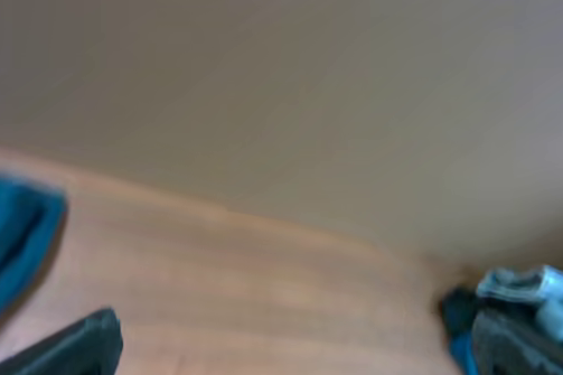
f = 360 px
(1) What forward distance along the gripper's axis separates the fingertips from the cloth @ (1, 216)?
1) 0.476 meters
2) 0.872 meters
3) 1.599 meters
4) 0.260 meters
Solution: 4
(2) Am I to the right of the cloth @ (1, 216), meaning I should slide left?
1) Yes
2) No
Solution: 1
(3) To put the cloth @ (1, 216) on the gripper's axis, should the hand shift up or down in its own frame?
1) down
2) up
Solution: 1
